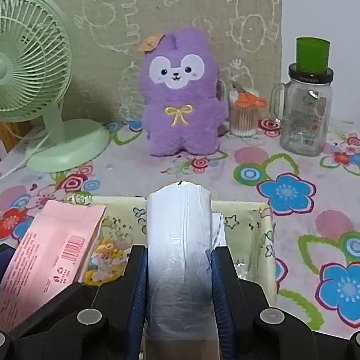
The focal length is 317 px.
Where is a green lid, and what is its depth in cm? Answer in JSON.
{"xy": [312, 55], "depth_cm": 40.9}
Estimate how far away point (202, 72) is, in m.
0.494
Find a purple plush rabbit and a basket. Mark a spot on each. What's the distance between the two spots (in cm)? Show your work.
Purple plush rabbit: pixel (181, 92), depth ≈ 48.7 cm
Basket: pixel (261, 231), depth ≈ 25.3 cm
Difference across the image ≈ 18.8 cm
Depth difference = 48.7 - 25.3 = 23.4 cm
Total distance = √(difference across the image² + depth difference²) = √(18.8² + 23.4²) = 30.0 cm
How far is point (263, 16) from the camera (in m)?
0.500
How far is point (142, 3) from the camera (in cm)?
51.2
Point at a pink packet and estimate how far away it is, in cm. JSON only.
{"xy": [51, 261], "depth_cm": 13.4}
